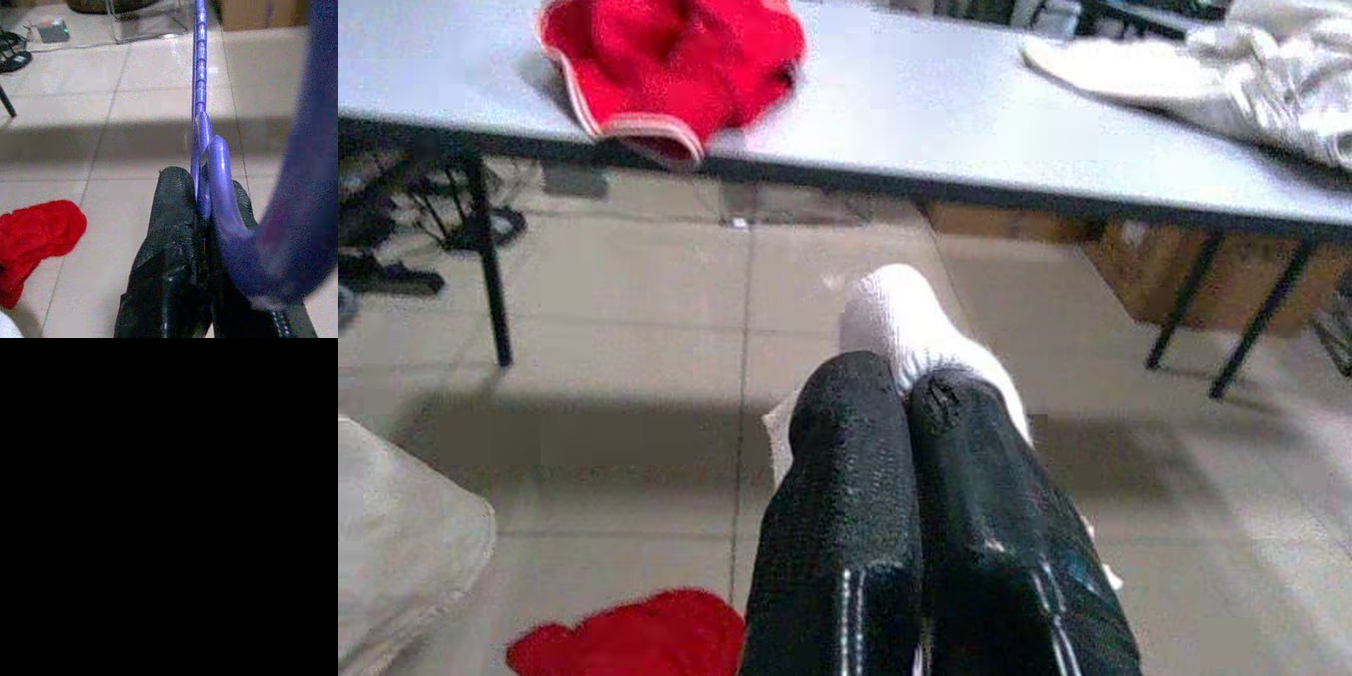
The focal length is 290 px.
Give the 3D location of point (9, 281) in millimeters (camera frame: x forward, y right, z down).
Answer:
(796, -436, 309)

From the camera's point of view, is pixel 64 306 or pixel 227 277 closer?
pixel 227 277

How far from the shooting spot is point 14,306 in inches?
30.52

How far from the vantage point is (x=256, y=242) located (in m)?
0.061

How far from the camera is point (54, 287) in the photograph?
31.35 inches

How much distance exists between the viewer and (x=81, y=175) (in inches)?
41.27

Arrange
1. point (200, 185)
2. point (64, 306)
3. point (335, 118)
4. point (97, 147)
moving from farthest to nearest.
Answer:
point (97, 147)
point (64, 306)
point (200, 185)
point (335, 118)

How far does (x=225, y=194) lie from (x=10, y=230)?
3.164 ft

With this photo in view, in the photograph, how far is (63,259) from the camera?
84.6 cm

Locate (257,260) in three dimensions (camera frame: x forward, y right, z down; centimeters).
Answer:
(6.0, 1.9, 1.9)

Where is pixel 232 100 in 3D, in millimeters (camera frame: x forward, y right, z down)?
(1227, 274, -296)

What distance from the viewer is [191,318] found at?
0.194 ft

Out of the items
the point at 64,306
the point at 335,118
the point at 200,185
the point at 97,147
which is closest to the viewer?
the point at 335,118

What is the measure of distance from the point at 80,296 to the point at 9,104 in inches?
38.46

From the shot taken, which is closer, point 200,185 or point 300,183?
point 300,183

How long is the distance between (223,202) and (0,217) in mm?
1042

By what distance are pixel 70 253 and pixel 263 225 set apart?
2.906 ft

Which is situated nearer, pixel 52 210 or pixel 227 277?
pixel 227 277

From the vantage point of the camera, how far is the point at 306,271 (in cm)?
5.4

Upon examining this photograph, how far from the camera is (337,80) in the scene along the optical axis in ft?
0.170

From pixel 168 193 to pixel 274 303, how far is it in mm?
36

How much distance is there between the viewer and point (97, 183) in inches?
39.84

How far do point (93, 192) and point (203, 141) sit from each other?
93.9 cm
